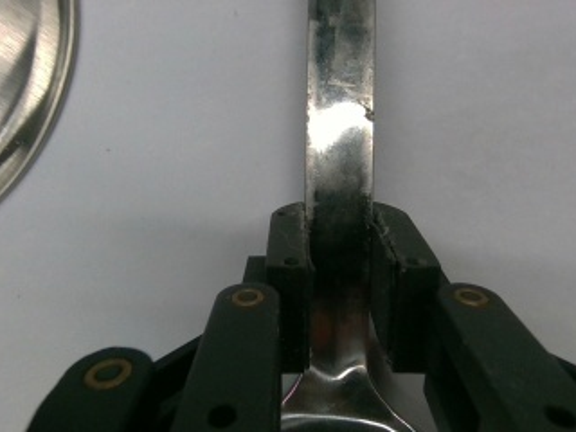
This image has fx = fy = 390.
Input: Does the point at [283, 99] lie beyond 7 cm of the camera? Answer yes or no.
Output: Yes
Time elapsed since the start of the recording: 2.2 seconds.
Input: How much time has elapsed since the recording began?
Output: 2.2 seconds
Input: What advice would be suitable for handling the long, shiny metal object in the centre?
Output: It should be held firmly and evenly by its edges, as smooth metal can slip.
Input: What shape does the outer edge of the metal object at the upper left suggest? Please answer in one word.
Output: Round
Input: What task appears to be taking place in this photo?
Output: A gripper appears to be grasping a metal utensil by its handle.
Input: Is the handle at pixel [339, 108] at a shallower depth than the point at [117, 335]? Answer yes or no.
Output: Yes
